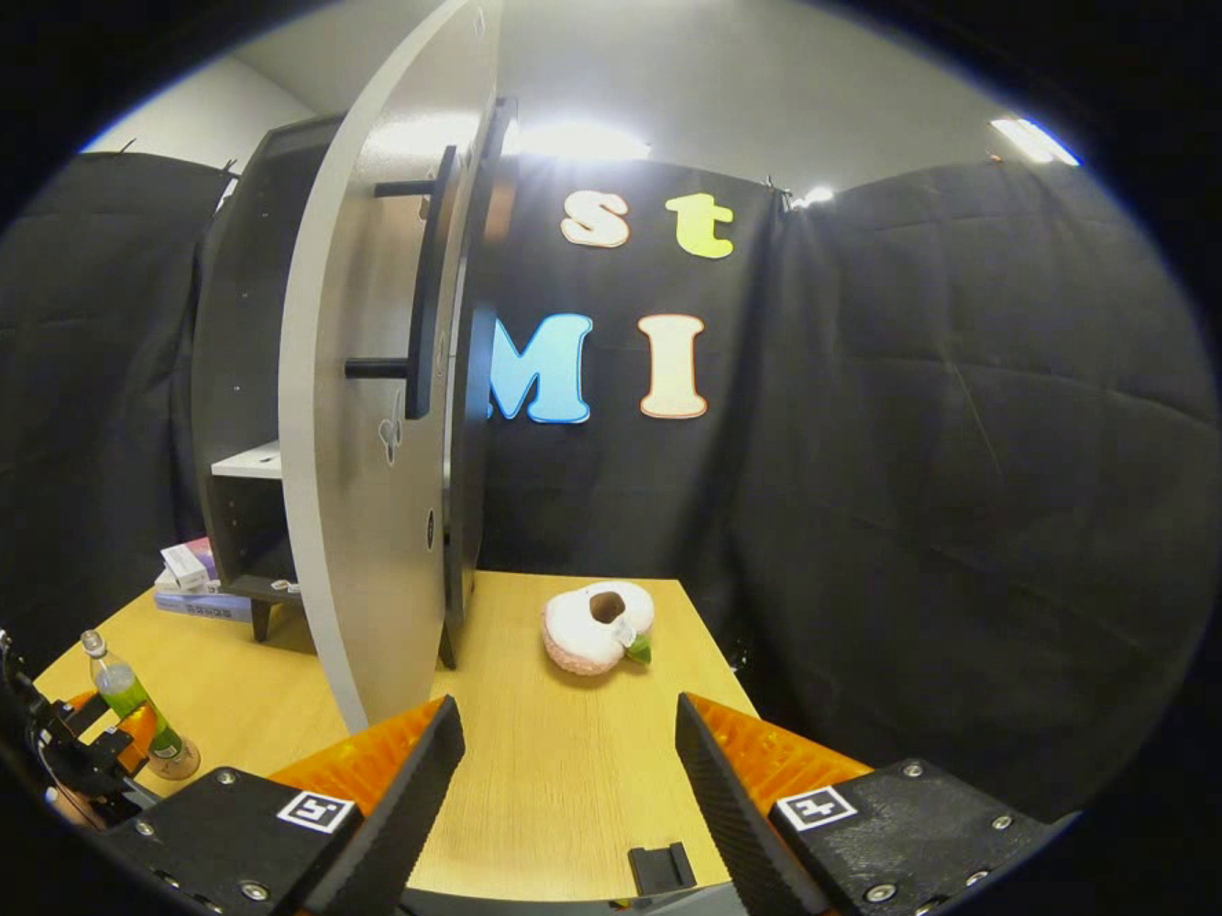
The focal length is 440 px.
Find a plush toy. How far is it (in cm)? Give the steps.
Position in the image: (599, 615)
Opposite edges: (543, 628), (649, 628)
Span in pixels = 649 - 543 = 106 px
Real span ≈ 14.4 cm
Distance from the camera = focal length × real span / span in pixels = 440 × 14.4 / 106 = 59.8 cm
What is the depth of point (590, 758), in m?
0.431
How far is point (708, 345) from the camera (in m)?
0.912
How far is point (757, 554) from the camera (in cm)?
88.2
